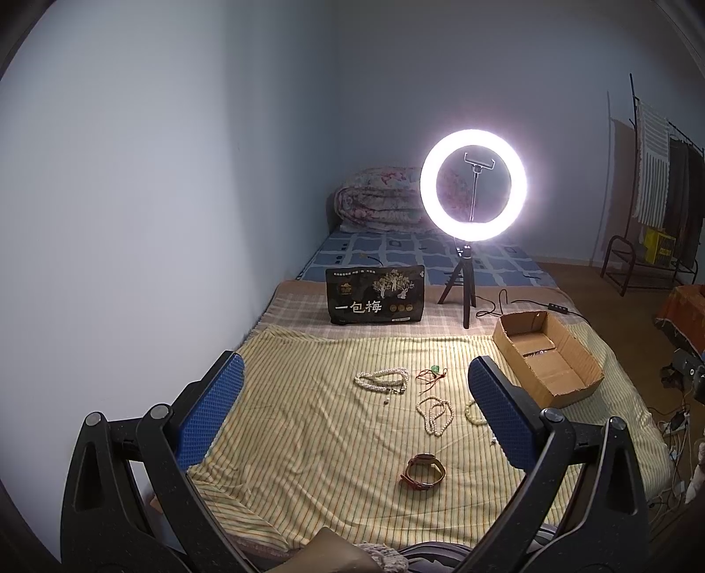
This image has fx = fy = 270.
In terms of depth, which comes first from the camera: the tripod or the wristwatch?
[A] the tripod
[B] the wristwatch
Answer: B
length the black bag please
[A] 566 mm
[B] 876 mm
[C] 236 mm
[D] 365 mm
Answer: C
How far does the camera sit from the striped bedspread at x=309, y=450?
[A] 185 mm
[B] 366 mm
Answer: B
